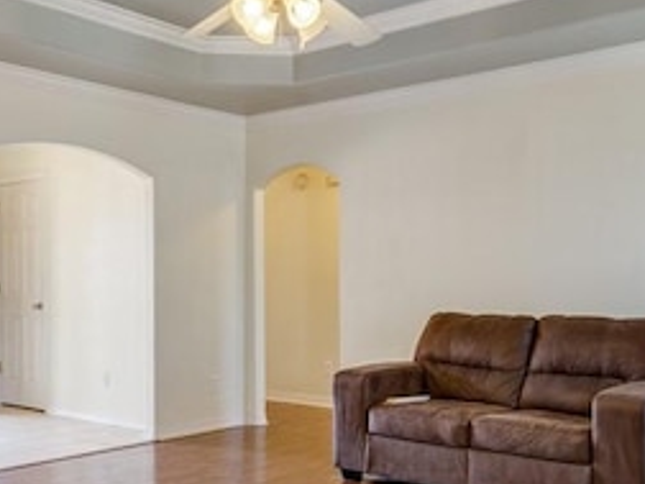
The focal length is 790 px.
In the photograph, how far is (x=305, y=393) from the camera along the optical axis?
7706 mm

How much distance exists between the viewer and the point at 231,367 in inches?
254

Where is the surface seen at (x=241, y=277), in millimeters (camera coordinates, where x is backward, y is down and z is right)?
(-6581, 311, -675)

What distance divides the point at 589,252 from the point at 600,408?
1.37m

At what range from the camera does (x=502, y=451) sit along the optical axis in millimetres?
3977

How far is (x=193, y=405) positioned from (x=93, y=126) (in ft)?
7.35

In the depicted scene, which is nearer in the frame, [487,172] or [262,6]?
[262,6]

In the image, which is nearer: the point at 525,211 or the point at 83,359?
the point at 525,211

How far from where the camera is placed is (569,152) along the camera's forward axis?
4.90 metres

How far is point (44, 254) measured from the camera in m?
7.21

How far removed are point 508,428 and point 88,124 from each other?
3.42m

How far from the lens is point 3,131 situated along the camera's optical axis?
16.3 ft

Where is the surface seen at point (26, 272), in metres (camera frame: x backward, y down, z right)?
(-7.41, 0.30, -2.80)

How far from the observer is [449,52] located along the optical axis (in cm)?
484

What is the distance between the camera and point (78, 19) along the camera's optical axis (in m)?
4.73

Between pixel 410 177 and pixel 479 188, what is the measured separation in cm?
56

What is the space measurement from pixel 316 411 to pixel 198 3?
3898mm

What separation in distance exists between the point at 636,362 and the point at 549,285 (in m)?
0.88

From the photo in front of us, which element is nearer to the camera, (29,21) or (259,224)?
(29,21)

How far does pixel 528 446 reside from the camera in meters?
3.88

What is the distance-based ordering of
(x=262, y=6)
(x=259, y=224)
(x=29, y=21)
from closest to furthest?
(x=262, y=6)
(x=29, y=21)
(x=259, y=224)

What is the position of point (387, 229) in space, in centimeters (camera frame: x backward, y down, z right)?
(-578, -8, 47)

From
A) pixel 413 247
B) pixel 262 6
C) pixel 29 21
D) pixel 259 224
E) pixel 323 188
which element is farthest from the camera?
pixel 323 188
